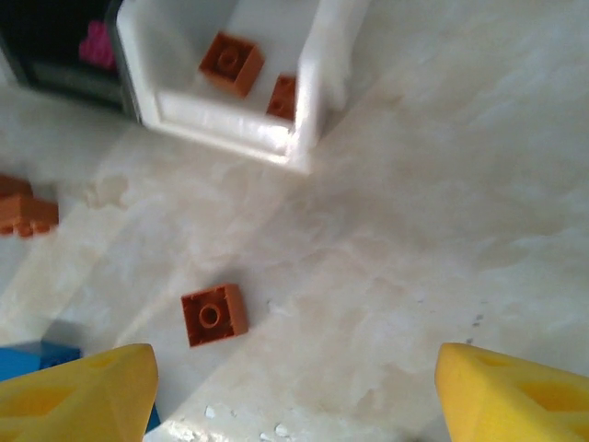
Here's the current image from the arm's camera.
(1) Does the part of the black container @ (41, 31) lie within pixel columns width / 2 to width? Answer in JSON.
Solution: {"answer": "no"}
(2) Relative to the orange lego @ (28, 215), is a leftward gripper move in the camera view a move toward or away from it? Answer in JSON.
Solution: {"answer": "toward"}
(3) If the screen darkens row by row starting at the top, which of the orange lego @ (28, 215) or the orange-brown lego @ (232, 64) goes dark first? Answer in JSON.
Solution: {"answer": "the orange-brown lego"}
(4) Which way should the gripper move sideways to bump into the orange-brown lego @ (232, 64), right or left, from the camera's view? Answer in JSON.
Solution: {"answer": "left"}
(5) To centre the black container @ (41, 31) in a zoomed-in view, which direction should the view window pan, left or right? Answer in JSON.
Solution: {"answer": "left"}
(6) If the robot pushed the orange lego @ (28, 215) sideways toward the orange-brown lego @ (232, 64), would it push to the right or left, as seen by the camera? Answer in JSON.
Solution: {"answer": "right"}
